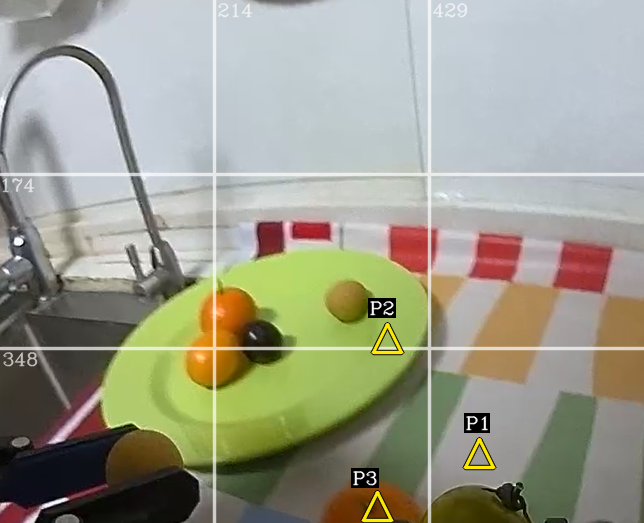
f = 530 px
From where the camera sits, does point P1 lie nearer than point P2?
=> yes
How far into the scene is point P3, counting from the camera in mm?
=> From where the picture was taken, point P3 is about 178mm away.
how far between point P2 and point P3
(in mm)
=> The 3D distance between point P2 and point P3 comes to 136mm.
